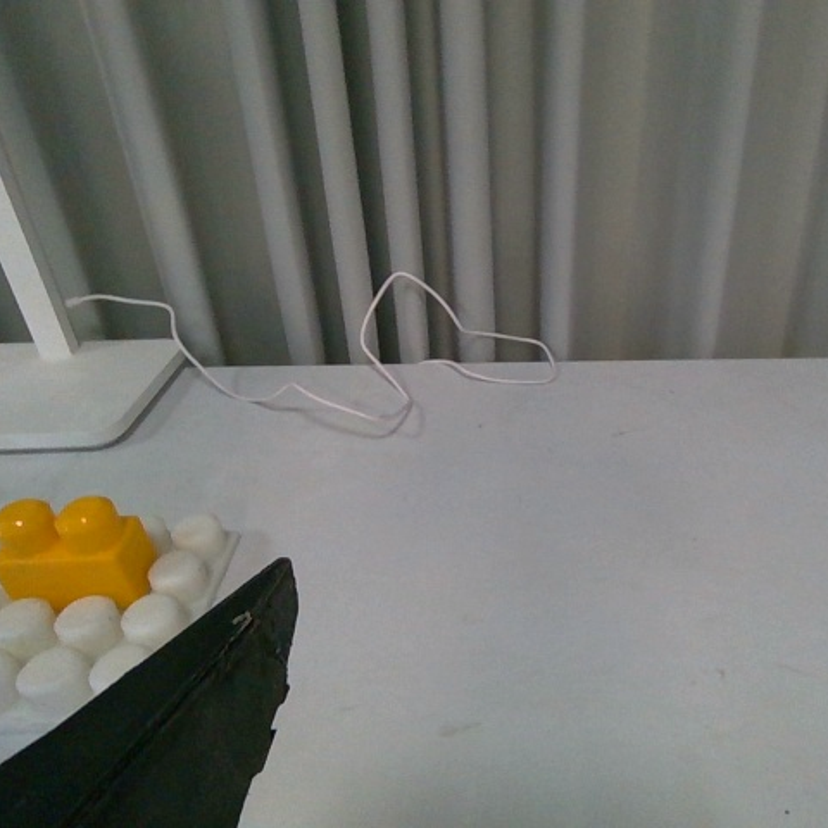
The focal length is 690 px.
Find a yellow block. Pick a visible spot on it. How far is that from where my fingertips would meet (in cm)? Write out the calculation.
Where the fingertips would meet: at (563, 576), depth ≈ 10.0 cm
Yellow block: at (69, 547), depth ≈ 32.3 cm
Forward = object depth - fingertip depth = 32.3 - 10.0 = 22.3 cm
Right of the fingertips ≈ -21.6 cm
Down from the fingertips ≈ 3.7 cm
Straight-line distance = √(forward² + right² + down²) = √(22.3² + (-21.6)² + 3.7²) = 31.3 cm
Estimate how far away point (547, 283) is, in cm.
60.6
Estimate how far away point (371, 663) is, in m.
0.332
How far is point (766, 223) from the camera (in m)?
0.604
